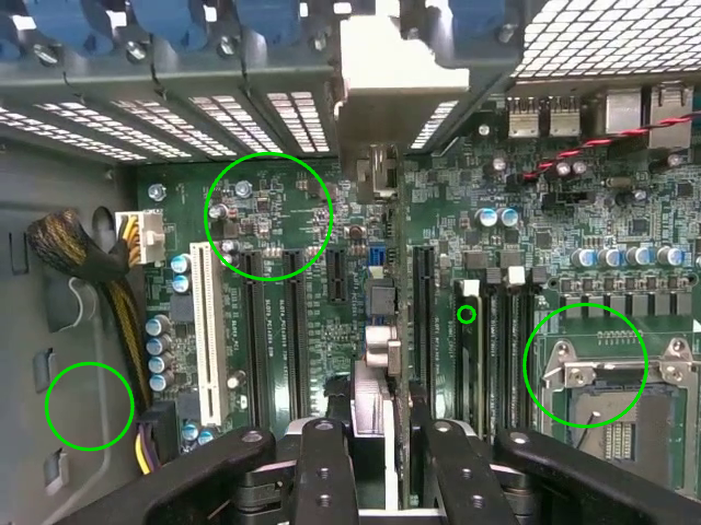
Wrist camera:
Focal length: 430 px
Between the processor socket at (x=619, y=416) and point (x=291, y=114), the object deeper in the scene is the processor socket at (x=619, y=416).
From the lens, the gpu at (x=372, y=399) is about 13 centimeters away.
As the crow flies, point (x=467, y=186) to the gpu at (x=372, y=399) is 12 centimeters.
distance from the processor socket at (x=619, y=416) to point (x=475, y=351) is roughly 9 centimeters
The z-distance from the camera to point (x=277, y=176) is 20 centimeters.
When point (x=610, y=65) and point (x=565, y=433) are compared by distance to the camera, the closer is point (x=610, y=65).
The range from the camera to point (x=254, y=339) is 21 centimeters.
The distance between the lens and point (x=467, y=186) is 20 centimeters.
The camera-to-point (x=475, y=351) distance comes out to 18 centimeters.
